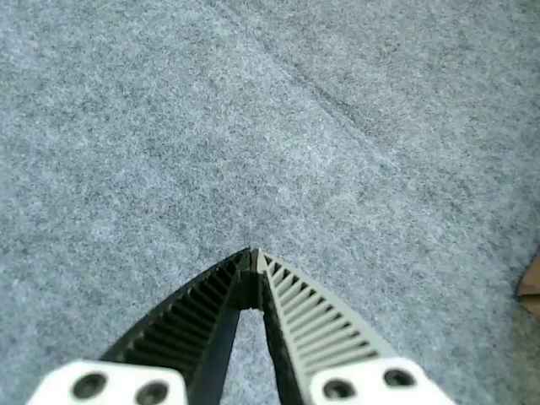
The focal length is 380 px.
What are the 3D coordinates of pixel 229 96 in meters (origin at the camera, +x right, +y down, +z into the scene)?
(-0.020, -0.050, 0.182)

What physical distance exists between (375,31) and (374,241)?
4.51 inches

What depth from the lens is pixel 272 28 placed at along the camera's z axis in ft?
0.646

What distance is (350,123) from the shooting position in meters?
0.186

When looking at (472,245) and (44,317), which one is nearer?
(44,317)

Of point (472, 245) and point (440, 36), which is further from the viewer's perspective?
point (440, 36)

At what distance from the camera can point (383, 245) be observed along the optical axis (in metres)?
0.171

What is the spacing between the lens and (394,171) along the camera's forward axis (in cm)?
18.2

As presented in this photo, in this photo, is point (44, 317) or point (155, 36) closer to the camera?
point (44, 317)

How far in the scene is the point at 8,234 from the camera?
153 mm

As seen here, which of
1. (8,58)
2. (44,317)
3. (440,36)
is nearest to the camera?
(44,317)

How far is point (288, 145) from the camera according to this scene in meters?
0.179

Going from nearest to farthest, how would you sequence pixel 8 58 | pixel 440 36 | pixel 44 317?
pixel 44 317, pixel 8 58, pixel 440 36

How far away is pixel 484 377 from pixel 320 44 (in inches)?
6.78

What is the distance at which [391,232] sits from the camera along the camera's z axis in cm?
17.3

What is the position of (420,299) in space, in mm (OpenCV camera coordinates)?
(65, 43, 166)

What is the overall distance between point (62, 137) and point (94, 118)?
0.016 meters

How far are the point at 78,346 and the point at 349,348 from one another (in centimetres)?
11.0

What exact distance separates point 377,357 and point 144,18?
184 millimetres

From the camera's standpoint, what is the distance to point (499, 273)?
17.4 centimetres

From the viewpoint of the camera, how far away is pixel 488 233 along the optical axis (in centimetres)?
17.9

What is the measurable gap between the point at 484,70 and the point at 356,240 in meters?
0.123

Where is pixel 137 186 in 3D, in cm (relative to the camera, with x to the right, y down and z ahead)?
(-5.7, -0.6, 16.5)
